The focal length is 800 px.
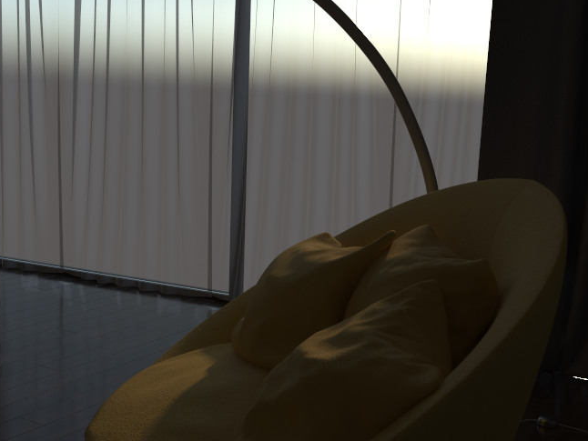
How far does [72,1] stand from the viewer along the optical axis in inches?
194

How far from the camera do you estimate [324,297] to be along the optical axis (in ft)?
6.94

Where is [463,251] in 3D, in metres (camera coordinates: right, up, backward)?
(0.48, -0.09, -2.23)

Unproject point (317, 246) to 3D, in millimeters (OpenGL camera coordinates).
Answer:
(75, -84, -2562)

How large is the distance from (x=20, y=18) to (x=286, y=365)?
403 cm

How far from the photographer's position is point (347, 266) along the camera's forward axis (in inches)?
83.8

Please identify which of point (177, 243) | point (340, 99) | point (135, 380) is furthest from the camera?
point (177, 243)

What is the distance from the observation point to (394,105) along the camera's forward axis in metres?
4.00

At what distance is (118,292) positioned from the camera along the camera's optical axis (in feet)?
16.0

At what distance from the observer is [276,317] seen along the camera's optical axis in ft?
7.17

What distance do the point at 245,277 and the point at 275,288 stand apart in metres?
2.32

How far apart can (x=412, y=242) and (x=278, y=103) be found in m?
2.27

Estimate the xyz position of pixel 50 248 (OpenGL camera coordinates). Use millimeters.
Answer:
(-1515, -176, -5220)

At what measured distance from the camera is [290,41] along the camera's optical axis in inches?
168

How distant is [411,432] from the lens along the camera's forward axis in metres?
1.33

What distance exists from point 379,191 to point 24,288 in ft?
7.33

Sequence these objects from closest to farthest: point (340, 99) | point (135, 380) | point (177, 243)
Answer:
point (135, 380) < point (340, 99) < point (177, 243)

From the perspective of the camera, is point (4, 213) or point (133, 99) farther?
point (4, 213)

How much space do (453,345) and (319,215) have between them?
2467 millimetres

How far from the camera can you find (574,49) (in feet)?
10.4

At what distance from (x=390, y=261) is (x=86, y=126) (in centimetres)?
337

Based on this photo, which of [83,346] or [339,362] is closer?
[339,362]

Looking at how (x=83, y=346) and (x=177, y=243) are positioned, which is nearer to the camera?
(x=83, y=346)
